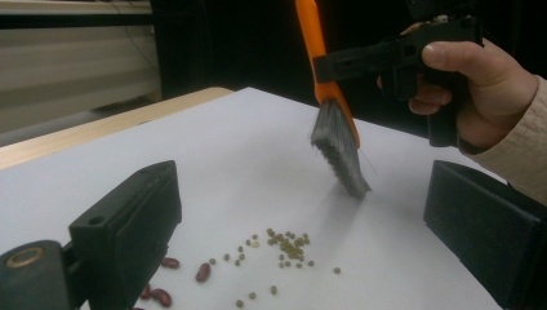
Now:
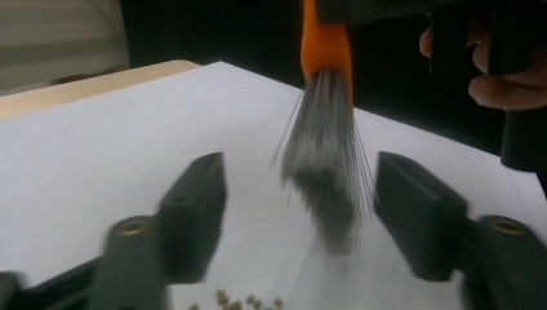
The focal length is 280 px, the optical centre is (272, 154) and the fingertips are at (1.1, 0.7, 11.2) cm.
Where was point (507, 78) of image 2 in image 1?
[416, 98]
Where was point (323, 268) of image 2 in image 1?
[335, 205]
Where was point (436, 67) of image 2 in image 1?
[385, 94]
